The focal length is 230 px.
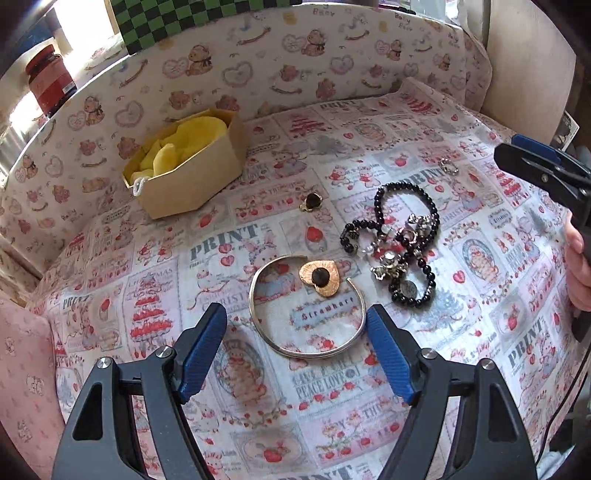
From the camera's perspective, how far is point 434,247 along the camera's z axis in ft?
0.453

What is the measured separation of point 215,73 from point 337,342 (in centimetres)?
27.6

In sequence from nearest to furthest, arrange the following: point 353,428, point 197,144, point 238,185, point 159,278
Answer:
point 353,428
point 159,278
point 238,185
point 197,144

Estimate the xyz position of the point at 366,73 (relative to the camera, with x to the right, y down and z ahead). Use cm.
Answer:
(10.2, -24.6, 24.0)

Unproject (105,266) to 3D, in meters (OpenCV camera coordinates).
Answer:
(-0.183, 0.019, 0.163)

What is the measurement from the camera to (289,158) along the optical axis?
195 millimetres

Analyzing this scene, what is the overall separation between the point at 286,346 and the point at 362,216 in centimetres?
10.2

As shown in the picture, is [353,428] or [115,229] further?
[115,229]

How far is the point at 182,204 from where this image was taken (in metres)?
0.165

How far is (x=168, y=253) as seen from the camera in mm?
157

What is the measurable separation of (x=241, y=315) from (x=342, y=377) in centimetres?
6.7

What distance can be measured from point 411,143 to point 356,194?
0.103m

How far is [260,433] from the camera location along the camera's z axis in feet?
0.295

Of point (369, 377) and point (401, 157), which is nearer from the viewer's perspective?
point (369, 377)

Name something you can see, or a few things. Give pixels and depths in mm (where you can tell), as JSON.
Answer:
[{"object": "silver open bangle", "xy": [307, 334]}, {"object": "pink bag", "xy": [22, 377]}, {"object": "ring", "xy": [448, 166]}, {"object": "gold heart earring", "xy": [320, 278], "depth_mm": 134}, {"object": "small dark earring", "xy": [312, 202], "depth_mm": 163}]

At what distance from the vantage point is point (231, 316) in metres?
0.126

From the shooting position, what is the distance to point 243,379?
10.6cm

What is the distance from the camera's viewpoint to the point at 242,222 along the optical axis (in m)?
0.162
